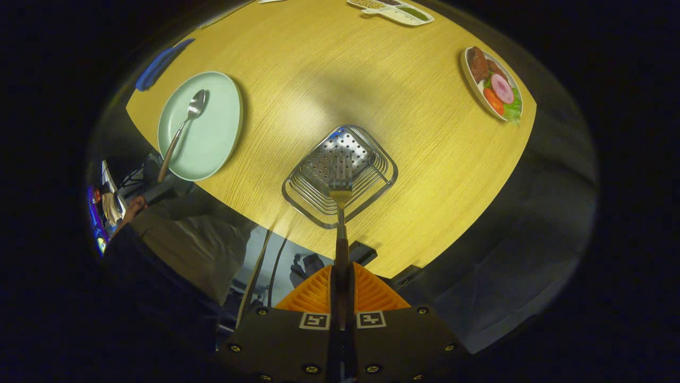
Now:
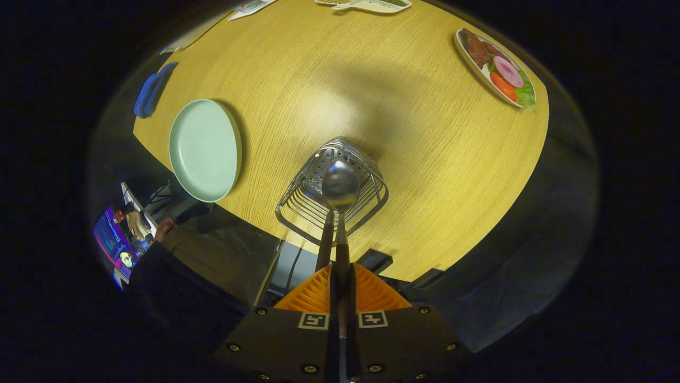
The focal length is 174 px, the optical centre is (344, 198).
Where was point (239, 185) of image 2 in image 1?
[228, 166]
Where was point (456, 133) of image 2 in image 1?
[446, 137]
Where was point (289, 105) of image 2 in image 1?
[300, 90]
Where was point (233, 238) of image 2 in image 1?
[207, 227]
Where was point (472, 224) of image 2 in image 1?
[451, 222]
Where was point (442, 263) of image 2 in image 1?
[421, 259]
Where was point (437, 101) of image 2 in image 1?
[433, 108]
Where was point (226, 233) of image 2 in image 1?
[200, 222]
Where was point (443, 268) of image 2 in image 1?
[421, 265]
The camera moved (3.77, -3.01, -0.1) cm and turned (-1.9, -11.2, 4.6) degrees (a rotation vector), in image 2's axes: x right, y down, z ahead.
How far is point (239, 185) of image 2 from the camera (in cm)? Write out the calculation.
In image 1: (228, 166)
Lens distortion: too large to triangulate
Depth: about 26.6 cm
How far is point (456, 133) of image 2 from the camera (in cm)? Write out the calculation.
In image 1: (446, 137)
Lens distortion: too large to triangulate
Depth: about 19.5 cm
